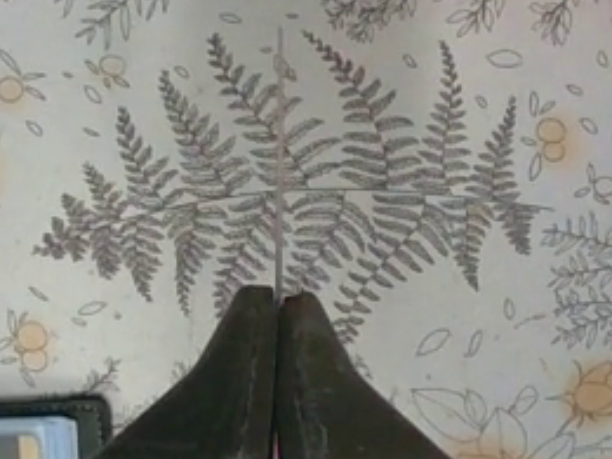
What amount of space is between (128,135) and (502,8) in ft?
0.41

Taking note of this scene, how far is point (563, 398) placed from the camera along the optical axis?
32.8 cm

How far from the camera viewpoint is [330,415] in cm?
9.7

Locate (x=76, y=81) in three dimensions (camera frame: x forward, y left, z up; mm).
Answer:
(322, 73, 47)

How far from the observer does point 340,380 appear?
0.11 m

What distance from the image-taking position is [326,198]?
324mm

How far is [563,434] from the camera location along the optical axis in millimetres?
329

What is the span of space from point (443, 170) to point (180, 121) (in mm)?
85

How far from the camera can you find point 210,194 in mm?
325

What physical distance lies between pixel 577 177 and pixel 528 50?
1.69 inches

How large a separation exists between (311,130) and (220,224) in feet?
0.14

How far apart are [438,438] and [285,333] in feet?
0.72

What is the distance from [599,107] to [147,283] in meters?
0.15

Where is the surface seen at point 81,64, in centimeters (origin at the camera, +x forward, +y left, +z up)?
(32.2, 7.2, 5.3)

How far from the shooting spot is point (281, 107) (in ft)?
1.06

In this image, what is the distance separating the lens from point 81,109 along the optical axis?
0.32 m

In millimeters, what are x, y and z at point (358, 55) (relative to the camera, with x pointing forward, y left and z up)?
(320, -16, 55)

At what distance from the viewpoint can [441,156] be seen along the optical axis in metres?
0.32
